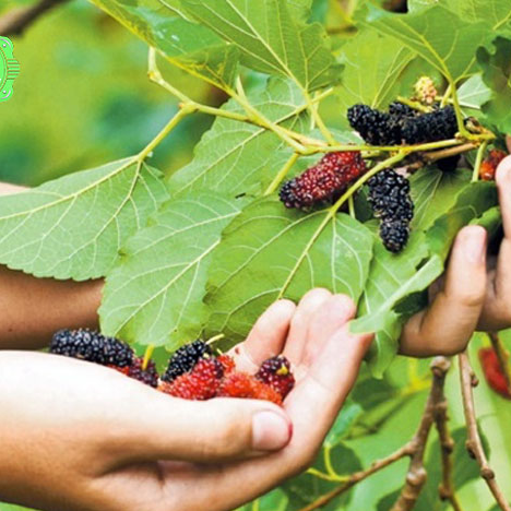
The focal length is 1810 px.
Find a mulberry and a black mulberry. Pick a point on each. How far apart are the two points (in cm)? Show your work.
Mulberry: pixel (323, 179), depth ≈ 60.2 cm
Black mulberry: pixel (92, 347), depth ≈ 60.2 cm
Difference across the image ≈ 9.5 cm
Depth difference = 60.2 - 60.2 = 0.0 cm
Total distance = √(difference across the image² + depth difference²) = √(9.5² + 0.0²) = 9.5 cm
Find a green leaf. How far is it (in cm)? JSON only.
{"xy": [282, 262], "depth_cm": 61.1}
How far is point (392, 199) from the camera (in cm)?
59.6
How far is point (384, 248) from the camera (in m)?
0.605
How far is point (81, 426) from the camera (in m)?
0.567
